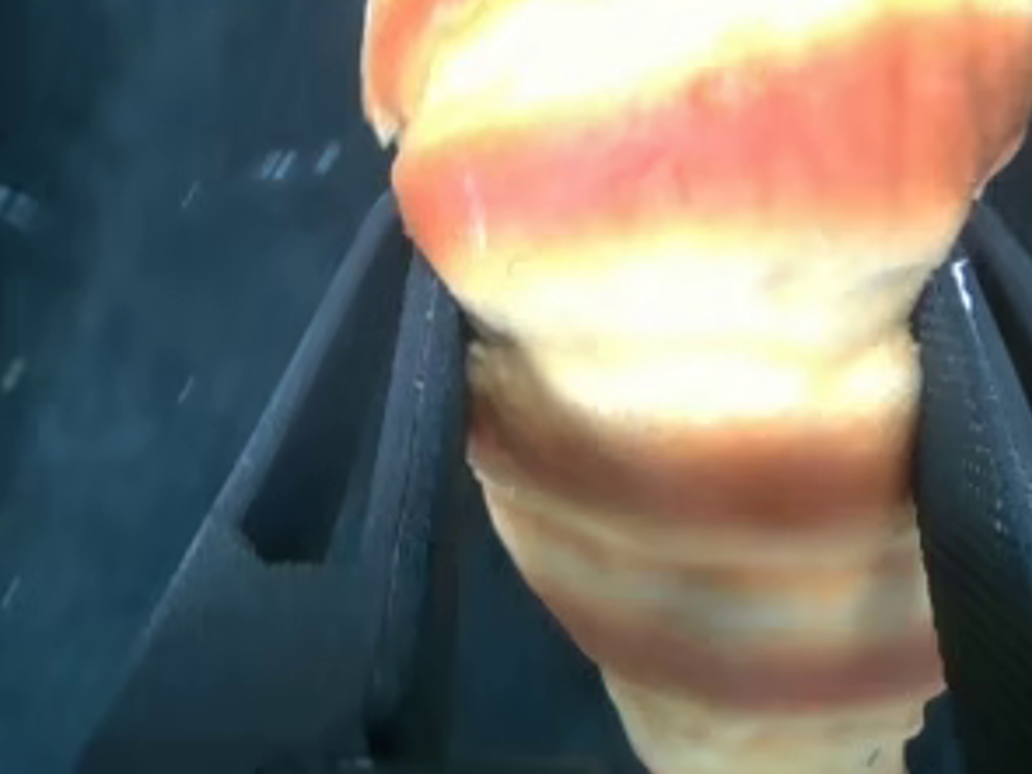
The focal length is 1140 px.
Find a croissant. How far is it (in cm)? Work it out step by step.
Pixel: (711, 22)
Opposite edges: (392, 168), (933, 265)
Size in the image = sqrt((933 - 392)^2 + (265 - 168)^2) = 550 px
Physical size ≈ 4.6 cm
Distance = focal length * physical size / size in the image = 1140 * 4.6 / 550 = 9.5 cm
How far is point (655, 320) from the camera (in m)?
0.092
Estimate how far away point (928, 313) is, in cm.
9.8
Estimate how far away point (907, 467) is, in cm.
10.1
